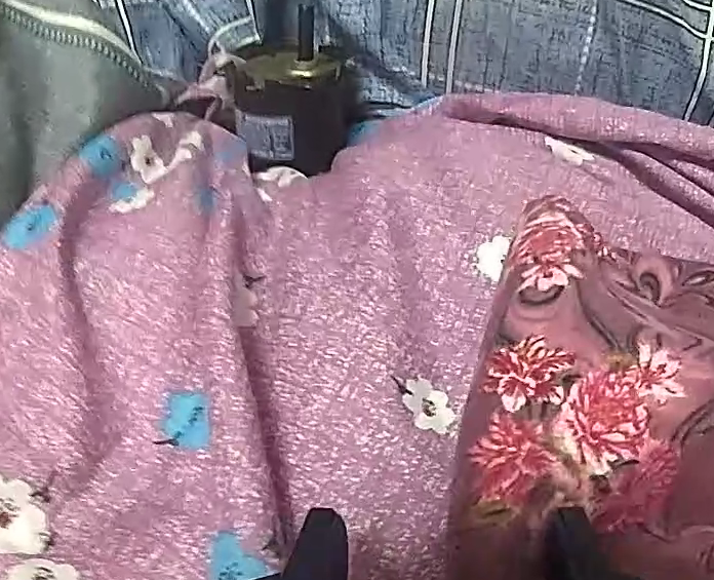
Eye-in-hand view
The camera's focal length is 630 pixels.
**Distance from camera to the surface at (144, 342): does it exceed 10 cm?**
yep

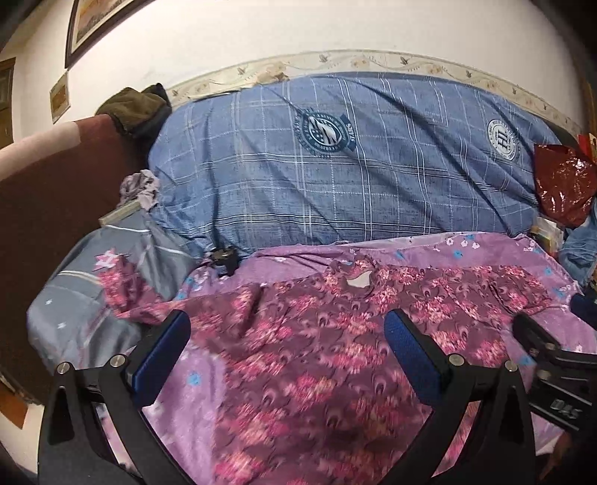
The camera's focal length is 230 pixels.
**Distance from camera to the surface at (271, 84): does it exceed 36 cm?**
yep

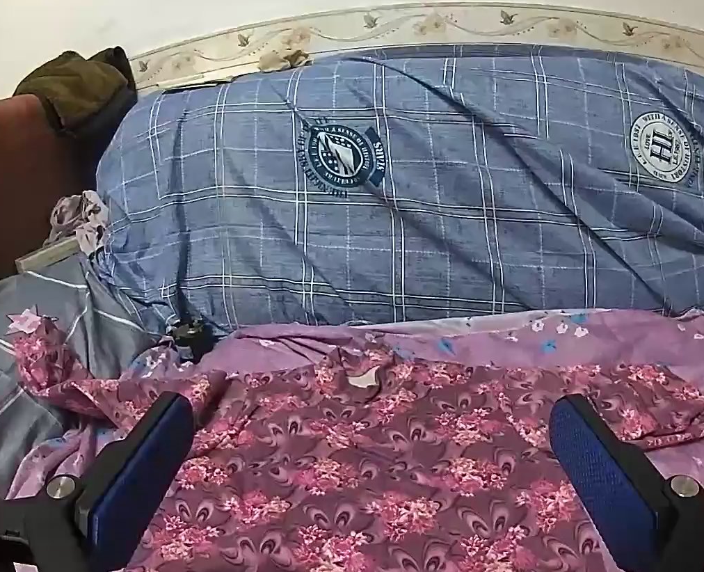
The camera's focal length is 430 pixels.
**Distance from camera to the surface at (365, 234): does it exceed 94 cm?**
nope

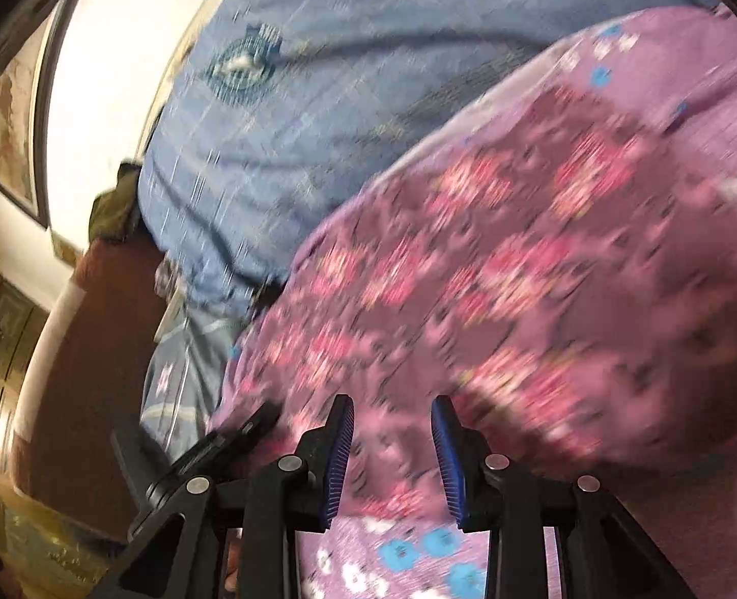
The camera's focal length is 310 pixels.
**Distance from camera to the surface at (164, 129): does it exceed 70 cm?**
nope

